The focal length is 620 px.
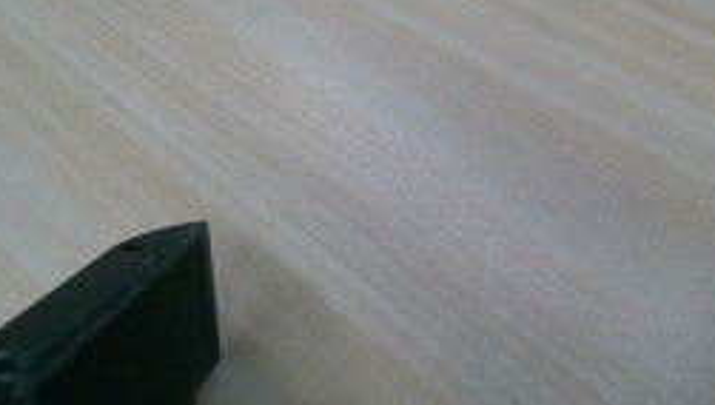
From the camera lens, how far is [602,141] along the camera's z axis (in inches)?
4.37

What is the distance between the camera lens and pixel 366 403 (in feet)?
0.32

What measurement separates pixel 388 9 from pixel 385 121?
0.03 m

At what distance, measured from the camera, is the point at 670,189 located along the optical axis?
0.344 feet

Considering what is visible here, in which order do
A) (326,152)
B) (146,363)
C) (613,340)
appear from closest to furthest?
(146,363) < (613,340) < (326,152)

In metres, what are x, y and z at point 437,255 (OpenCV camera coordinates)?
(0.014, 0.009, 0.106)

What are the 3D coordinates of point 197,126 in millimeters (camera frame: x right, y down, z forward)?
(-30, -15, 124)

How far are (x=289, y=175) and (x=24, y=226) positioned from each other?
4.7 cm

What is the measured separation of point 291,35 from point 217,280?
0.177 ft

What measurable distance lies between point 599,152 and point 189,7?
3.60 inches

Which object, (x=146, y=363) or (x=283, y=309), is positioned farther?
(x=283, y=309)

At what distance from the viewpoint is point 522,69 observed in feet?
0.40

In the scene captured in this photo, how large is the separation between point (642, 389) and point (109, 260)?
0.08 metres

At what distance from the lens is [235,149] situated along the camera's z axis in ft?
0.40

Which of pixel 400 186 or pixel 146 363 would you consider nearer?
pixel 146 363

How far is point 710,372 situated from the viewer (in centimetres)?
9.0

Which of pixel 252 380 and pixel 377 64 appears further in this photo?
pixel 377 64

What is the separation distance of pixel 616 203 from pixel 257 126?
0.225ft

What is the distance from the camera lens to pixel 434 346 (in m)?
0.10

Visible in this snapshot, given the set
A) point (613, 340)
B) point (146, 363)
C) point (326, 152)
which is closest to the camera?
point (146, 363)

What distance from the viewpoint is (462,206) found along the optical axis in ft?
0.36

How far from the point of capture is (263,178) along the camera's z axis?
117mm

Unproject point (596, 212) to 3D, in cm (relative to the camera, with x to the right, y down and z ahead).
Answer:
(4.3, 0.2, 10.5)
